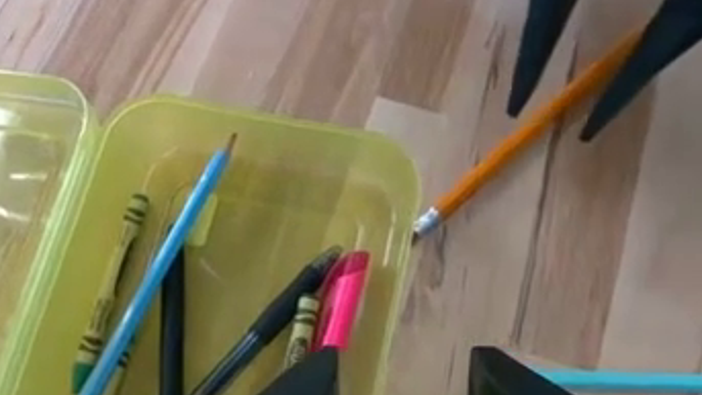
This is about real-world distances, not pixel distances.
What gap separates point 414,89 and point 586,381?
16.1cm

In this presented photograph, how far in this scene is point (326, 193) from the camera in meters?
0.312

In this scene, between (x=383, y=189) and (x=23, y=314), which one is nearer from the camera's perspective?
(x=23, y=314)

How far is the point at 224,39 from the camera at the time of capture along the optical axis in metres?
0.350

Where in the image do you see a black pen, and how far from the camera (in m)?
[230,371], 0.269 m

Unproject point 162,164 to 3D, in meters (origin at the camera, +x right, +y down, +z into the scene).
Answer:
(-0.090, -0.015, 0.318)

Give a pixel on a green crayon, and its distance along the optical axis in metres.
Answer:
(111, 283), 0.292 metres

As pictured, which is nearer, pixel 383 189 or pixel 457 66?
pixel 383 189

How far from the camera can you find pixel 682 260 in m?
0.301

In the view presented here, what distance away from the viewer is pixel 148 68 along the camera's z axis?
34.3 cm

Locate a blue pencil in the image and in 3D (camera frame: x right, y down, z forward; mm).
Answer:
[136,320], at (-91, 52, 277)

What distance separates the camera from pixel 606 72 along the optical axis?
340 mm

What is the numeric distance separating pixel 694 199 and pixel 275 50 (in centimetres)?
21.7

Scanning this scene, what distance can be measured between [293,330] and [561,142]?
15.9 centimetres

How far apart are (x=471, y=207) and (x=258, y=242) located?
0.330 ft

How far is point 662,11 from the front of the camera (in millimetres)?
262

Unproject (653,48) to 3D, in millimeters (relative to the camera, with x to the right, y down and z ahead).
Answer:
(118, -57, 264)

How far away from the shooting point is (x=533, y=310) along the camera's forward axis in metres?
0.293

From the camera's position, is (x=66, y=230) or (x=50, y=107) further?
(x=50, y=107)

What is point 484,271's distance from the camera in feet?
0.986

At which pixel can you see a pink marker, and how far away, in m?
[338,299], 0.279 m
